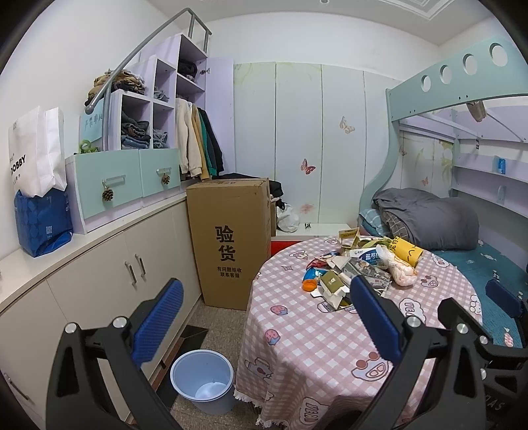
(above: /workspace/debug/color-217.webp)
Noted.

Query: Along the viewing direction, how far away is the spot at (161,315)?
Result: 3 inches.
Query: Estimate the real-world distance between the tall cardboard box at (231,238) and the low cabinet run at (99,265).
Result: 29 inches.
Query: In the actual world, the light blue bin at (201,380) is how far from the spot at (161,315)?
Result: 37 inches.
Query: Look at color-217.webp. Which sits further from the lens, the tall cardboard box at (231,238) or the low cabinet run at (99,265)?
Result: The tall cardboard box.
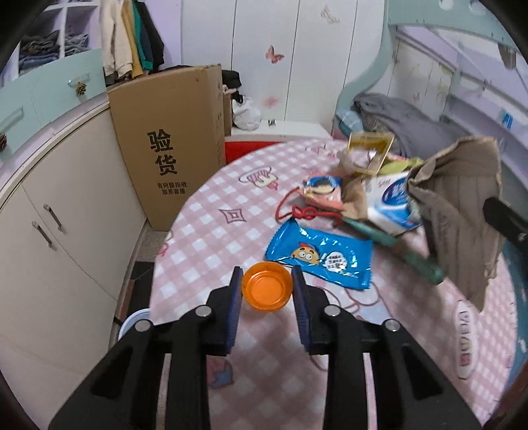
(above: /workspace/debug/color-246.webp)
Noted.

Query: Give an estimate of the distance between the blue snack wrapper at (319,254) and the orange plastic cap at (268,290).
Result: 3 inches.
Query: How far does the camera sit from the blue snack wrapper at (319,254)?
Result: 7 inches.
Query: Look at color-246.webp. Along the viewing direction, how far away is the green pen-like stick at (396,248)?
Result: 7 inches.
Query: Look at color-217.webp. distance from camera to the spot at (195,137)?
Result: 47 inches.
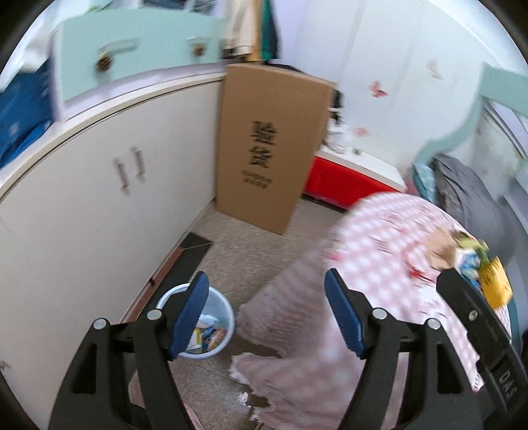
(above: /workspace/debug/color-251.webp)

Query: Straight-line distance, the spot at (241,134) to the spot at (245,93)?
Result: 8 inches.
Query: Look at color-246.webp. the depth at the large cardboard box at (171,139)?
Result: 28 inches.
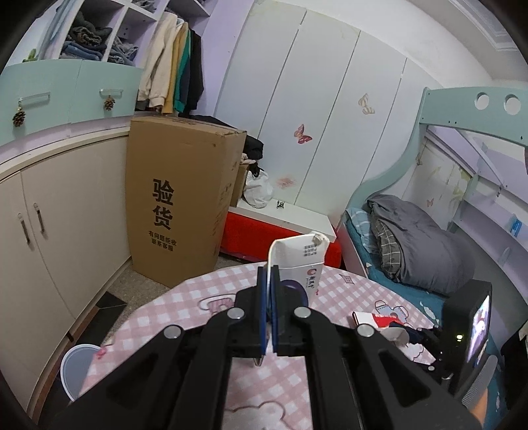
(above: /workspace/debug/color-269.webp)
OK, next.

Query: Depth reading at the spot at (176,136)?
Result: 25 inches.
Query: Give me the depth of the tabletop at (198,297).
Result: 9 inches.
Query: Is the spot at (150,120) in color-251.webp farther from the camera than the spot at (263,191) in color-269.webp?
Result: No.
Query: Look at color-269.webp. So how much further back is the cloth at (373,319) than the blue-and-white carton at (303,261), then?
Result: 4 inches.
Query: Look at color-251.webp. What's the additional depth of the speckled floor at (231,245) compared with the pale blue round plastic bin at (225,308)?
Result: 18 inches.
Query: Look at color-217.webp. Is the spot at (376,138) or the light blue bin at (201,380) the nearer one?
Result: The light blue bin at (201,380).
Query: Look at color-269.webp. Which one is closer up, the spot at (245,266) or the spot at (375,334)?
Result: The spot at (375,334).
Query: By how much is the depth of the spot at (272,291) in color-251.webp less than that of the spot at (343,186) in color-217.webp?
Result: 51 inches.
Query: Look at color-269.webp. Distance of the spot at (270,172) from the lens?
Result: 55 inches.
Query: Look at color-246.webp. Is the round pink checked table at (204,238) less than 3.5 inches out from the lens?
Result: No.
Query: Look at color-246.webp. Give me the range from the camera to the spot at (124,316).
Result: 28 inches.
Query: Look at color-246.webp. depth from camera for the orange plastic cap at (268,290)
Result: 4 inches.
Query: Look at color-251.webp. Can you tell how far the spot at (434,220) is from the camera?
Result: 13 inches.
